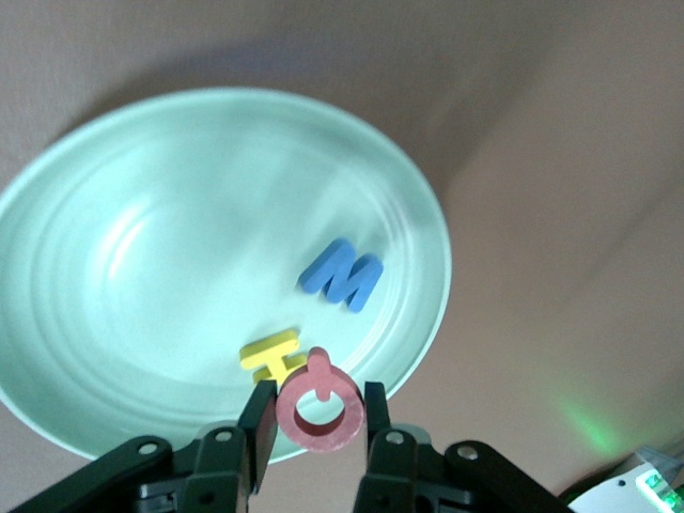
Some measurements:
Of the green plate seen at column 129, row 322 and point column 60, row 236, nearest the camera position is point column 60, row 236.
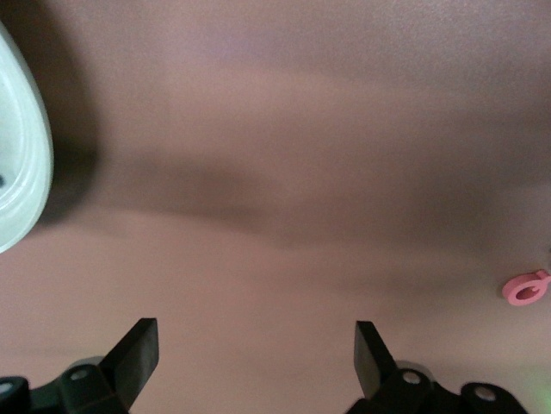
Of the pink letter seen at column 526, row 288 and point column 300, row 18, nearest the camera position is point column 300, row 18.
